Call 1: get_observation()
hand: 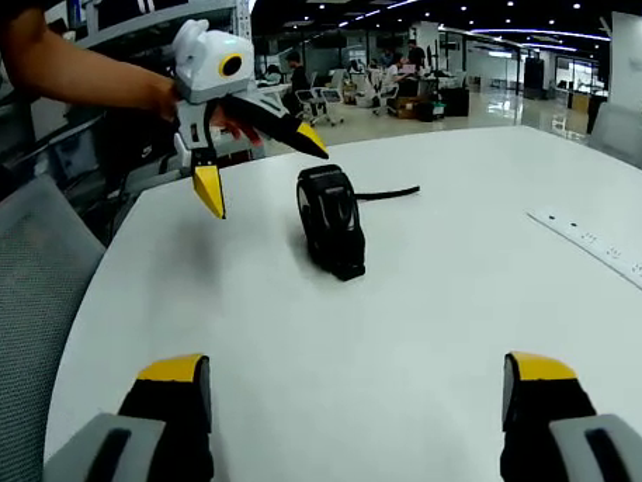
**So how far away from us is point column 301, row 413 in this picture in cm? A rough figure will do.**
approximately 17 cm

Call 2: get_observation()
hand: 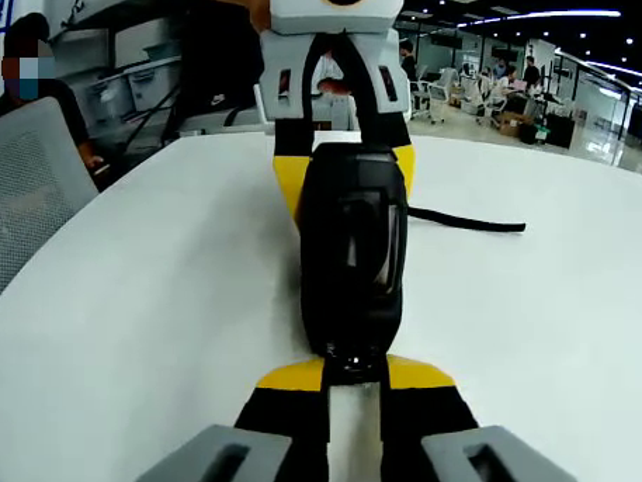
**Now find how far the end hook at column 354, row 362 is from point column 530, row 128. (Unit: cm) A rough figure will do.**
approximately 471 cm

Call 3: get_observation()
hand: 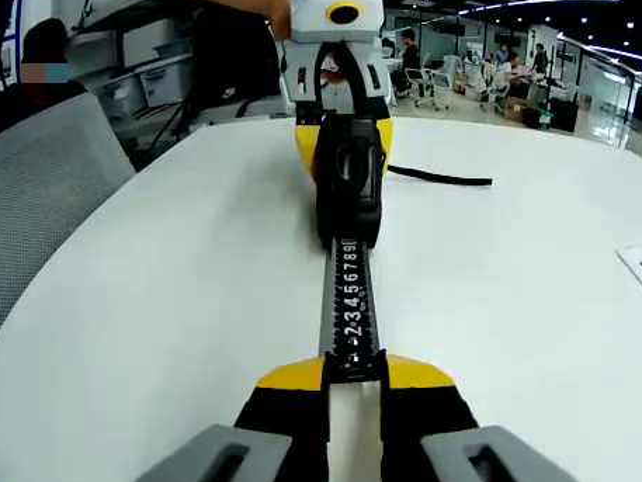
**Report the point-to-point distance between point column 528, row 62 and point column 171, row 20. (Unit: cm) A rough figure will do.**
approximately 600 cm

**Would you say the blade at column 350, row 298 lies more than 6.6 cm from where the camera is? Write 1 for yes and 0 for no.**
1

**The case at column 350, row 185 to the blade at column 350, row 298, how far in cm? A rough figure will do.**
approximately 7 cm

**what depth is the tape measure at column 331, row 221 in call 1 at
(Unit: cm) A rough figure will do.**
approximately 26 cm

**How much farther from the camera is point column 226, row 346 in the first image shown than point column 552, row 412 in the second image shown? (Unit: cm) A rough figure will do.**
12 cm

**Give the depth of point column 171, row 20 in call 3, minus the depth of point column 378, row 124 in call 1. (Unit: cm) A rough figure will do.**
-303 cm

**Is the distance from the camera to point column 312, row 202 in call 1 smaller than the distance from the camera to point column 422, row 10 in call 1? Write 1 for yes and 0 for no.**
1

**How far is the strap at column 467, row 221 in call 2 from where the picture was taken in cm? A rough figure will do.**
approximately 23 cm

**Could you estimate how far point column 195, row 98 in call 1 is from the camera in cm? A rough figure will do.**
approximately 25 cm

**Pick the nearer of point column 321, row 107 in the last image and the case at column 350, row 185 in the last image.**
the case at column 350, row 185 in the last image

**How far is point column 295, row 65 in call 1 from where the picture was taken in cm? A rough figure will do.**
approximately 462 cm

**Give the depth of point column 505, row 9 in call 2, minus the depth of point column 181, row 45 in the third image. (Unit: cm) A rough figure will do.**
236 cm

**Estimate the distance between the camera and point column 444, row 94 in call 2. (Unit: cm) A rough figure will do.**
approximately 409 cm

